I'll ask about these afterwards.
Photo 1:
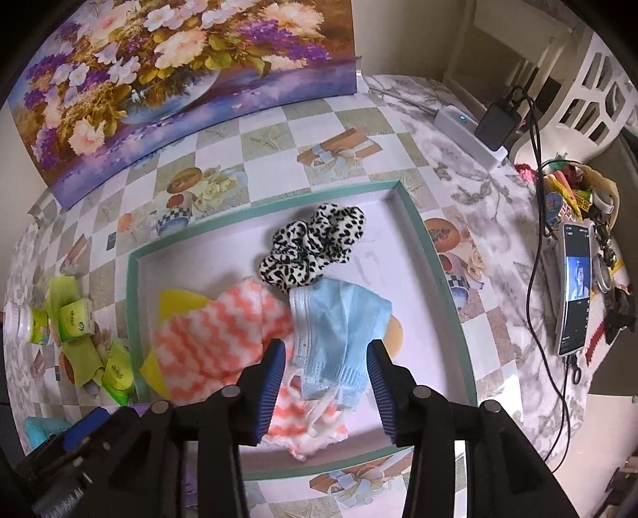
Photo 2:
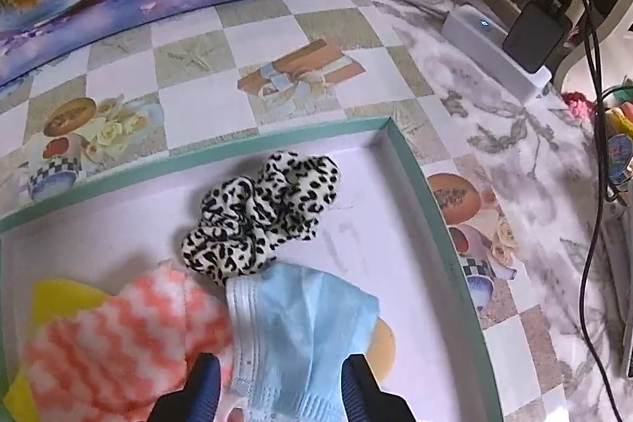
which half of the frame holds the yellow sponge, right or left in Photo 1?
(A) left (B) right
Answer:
A
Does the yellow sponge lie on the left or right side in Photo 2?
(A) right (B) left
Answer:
B
